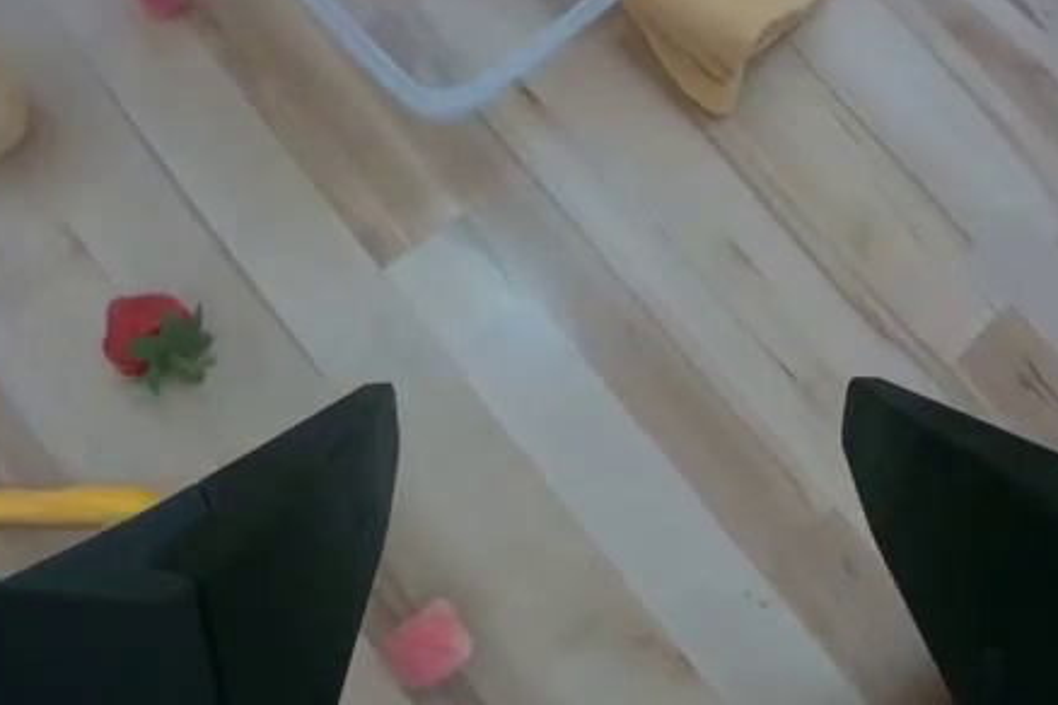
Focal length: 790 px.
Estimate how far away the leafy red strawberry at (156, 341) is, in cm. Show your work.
Physical size ≈ 3.4 cm
Edge pixels: (151, 296), (162, 384)
Size in pixels = √((162 - 151)² + (384 - 296)²) = 89 px
Distance from the camera = focal length · physical size / size in pixels = 790 · 3.4 / 89 = 30.2 cm
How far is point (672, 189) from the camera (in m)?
0.358
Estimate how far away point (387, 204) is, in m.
0.336
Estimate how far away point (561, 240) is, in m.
0.343
